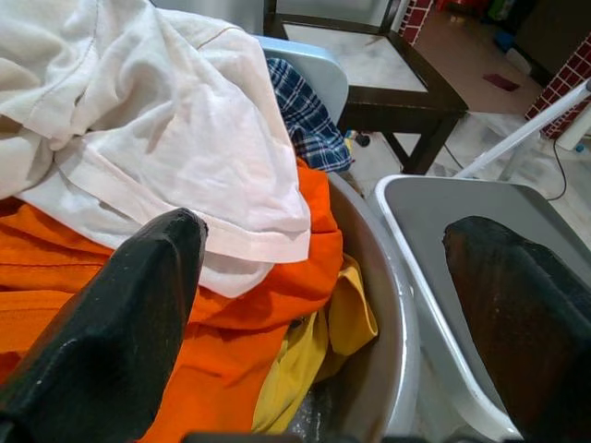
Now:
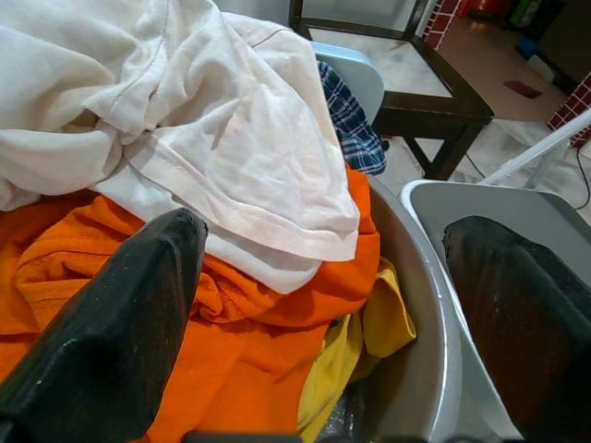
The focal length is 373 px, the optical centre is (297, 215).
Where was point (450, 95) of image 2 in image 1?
[424, 90]
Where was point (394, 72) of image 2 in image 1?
[370, 67]
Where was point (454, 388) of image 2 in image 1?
[411, 384]
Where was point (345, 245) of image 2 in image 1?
[296, 245]
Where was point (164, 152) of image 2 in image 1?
[92, 158]
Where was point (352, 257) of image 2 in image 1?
[305, 257]
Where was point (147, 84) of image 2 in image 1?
[71, 87]
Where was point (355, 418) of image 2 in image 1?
[323, 417]
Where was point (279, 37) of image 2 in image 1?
[227, 35]
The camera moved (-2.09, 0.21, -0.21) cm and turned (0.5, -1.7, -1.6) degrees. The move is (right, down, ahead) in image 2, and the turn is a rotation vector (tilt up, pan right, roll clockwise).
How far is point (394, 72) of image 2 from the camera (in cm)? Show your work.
In image 1: (370, 67)
Lens distortion: small
Without the rotation = (370, 67) rotated by (-0.5, 1.7, 1.6) degrees = (385, 72)
Disparity in x = 385 - 394 = -9 px, too small to triangulate
Estimated depth ≈ 84.4 cm
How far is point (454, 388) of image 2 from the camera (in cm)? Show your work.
In image 1: (411, 384)
Lens distortion: small
Without the rotation = (411, 384) rotated by (-0.5, 1.7, 1.6) degrees = (419, 393)
Disparity in x = 419 - 454 = -35 px
Pixels from centre = 419 - 297 = 122 px
Depth = (focal length * move right - pixels from centre * move ahead) / disparity = (373 * (-2.09) - 122 * (-0.21)) / (-35) = (-779.57 - (-25.62)) / (-35) = -753.95 / (-35) = 21.5 cm
